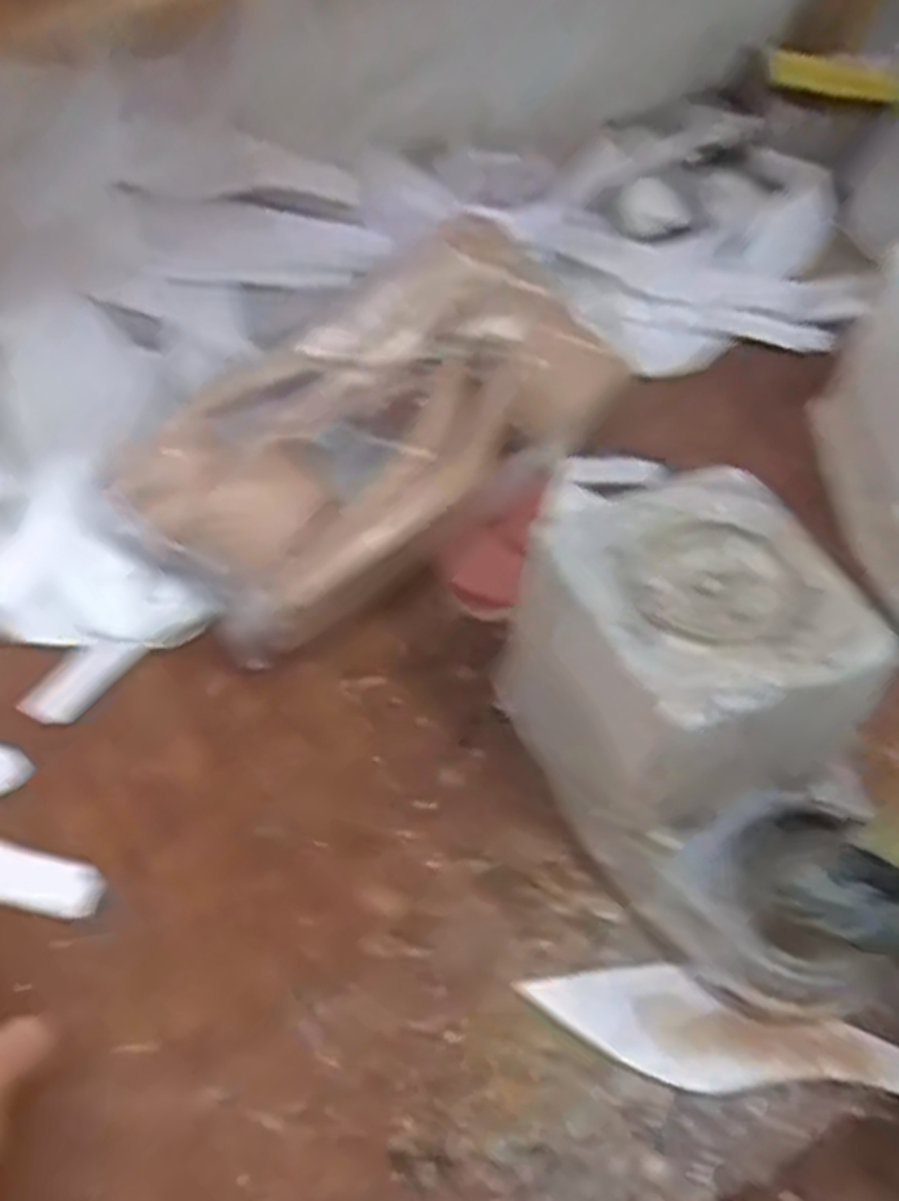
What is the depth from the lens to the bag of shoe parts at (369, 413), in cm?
57.0
